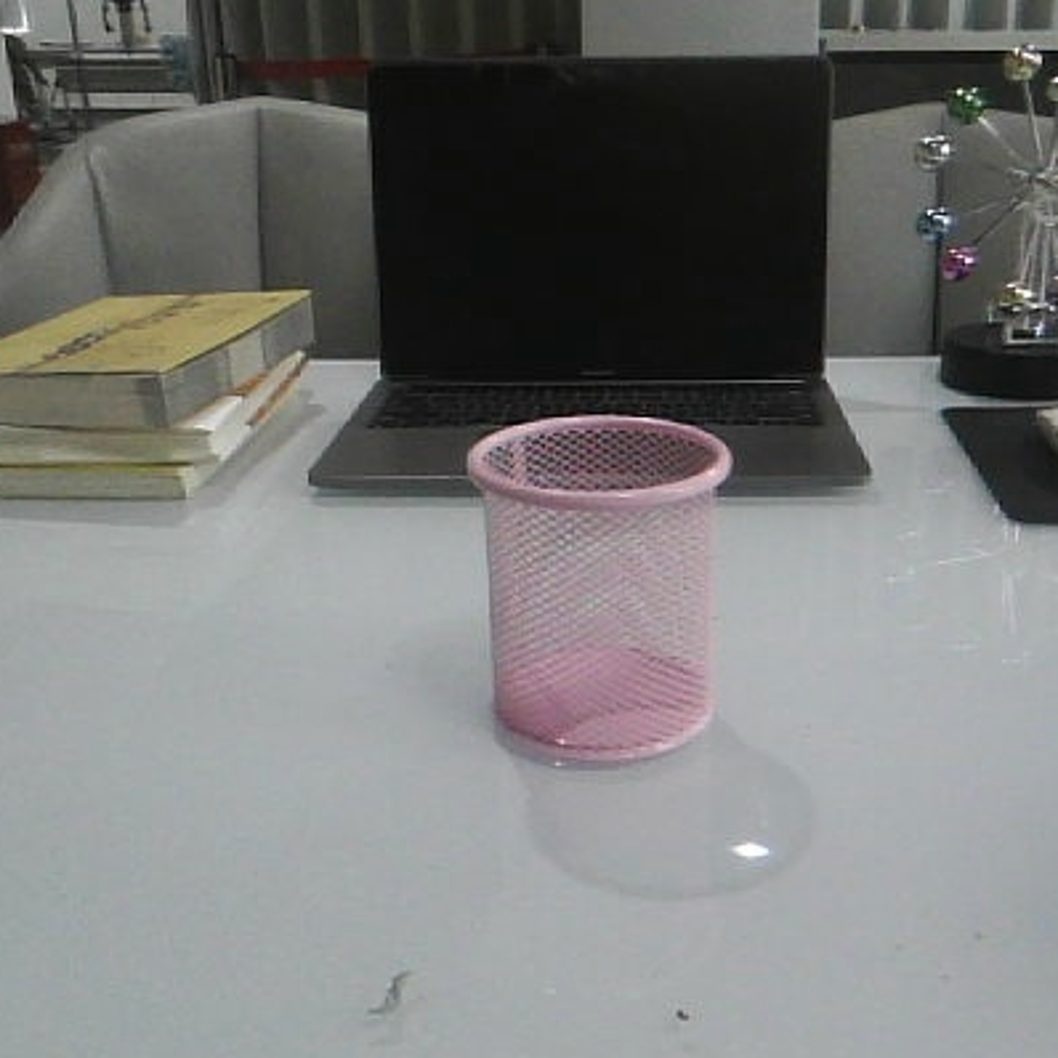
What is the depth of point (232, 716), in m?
0.49
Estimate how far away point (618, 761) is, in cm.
44.7
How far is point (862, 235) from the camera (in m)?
1.13
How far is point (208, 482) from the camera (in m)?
0.71
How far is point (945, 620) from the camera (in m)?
0.56
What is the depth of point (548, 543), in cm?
42.0
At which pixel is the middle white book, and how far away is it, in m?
(195, 439), 0.697 m
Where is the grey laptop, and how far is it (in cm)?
(615, 232), 86.4 cm
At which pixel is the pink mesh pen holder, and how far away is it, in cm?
(602, 522), 41.3 cm
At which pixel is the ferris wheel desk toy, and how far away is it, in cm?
(1019, 344), 87.7 cm
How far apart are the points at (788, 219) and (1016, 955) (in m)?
0.61
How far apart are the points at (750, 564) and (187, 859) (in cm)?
30.6
